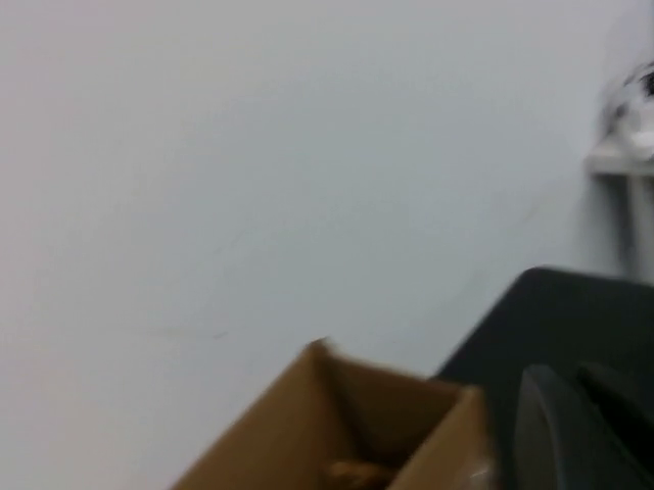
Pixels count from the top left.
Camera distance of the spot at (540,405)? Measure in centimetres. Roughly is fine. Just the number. 10
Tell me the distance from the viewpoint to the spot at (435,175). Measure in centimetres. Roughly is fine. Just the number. 83
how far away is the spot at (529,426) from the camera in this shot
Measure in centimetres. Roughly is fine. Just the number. 11
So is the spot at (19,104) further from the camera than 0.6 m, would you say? no
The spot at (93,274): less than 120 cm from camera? yes
